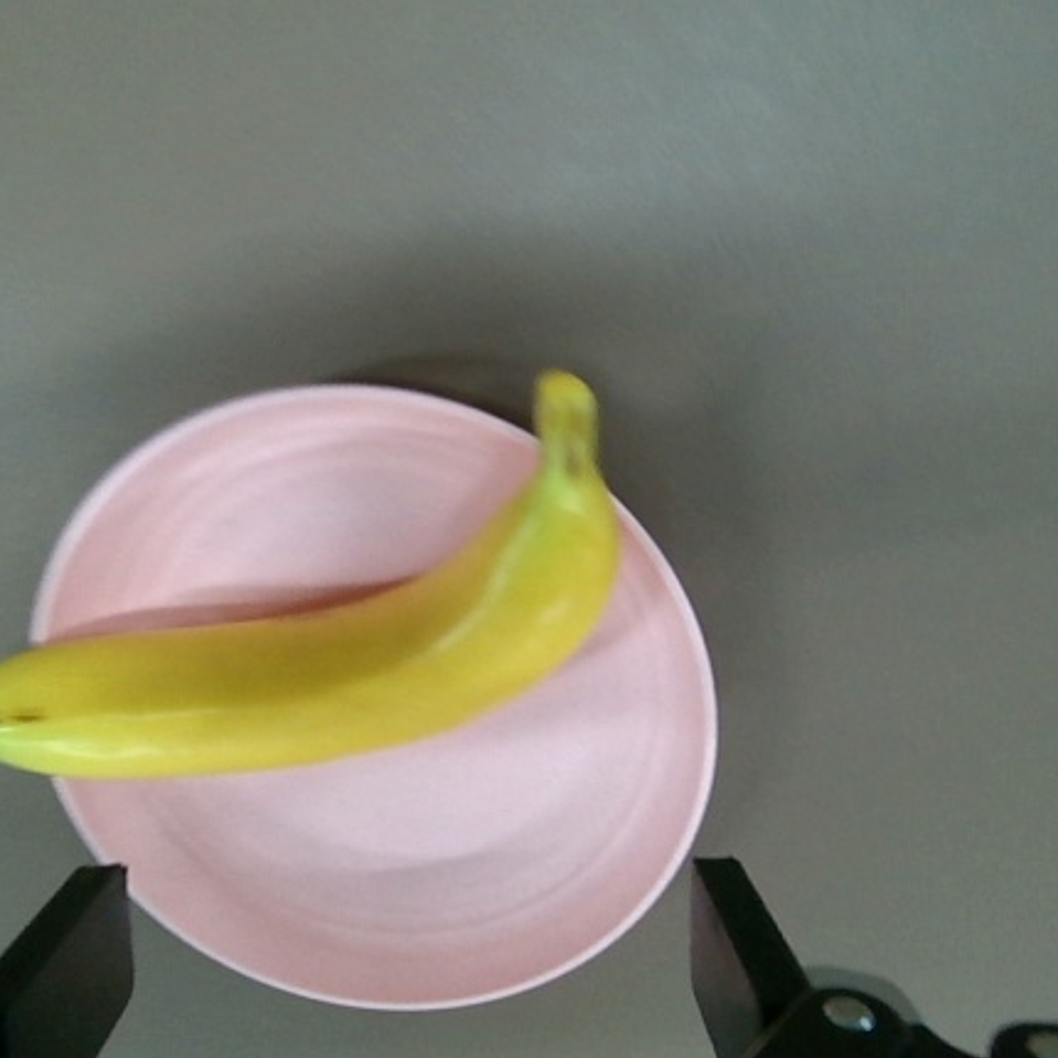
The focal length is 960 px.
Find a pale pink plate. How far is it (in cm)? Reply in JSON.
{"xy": [419, 882], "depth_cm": 31.2}
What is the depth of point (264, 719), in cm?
25.5
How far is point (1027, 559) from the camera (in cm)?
26.7
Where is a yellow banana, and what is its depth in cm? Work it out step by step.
Pixel: (318, 665)
Opposite edges: (74, 776), (609, 493)
Size in the image = √((609 - 74)² + (776 - 493)²) = 605 px
True size ≈ 16.5 cm
Depth = focal length · true size / size in the image = 960 · 16.5 / 605 = 26.2 cm
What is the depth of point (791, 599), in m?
0.279
